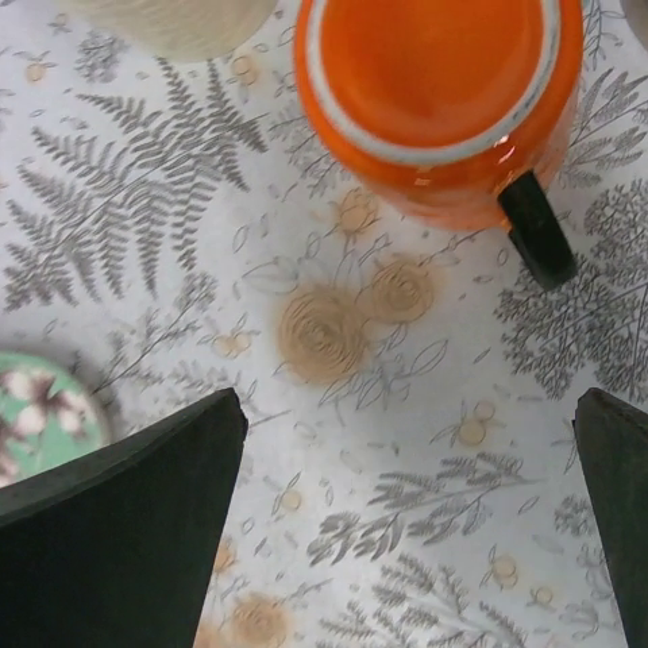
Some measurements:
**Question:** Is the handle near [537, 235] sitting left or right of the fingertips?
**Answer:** Hmm, right.

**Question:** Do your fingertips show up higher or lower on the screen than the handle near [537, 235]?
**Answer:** In the picture, the fingertips appear lower than the handle near [537, 235].

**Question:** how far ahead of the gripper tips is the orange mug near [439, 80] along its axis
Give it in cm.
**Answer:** That'd be 6.8 centimeters.

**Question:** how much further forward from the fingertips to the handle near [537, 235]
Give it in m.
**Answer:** Estimated 0.053 meters.

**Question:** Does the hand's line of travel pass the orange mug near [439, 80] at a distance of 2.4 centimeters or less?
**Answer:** No

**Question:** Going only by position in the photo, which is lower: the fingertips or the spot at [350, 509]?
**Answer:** In the photo, the spot at [350, 509] appears lower than the fingertips.

